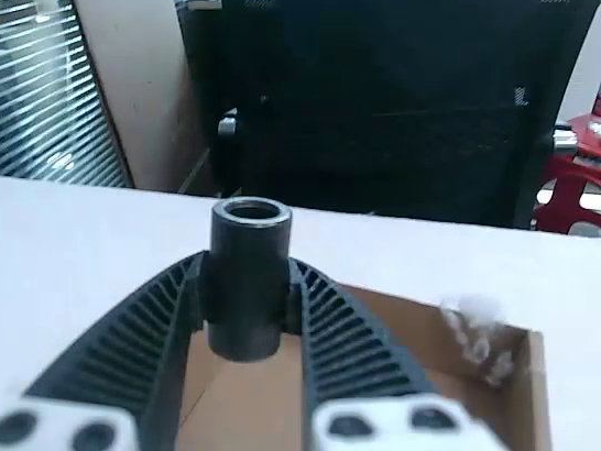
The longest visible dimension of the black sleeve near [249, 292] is 0.04m.
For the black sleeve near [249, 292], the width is 0.02m.
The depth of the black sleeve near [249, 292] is 0.12m.
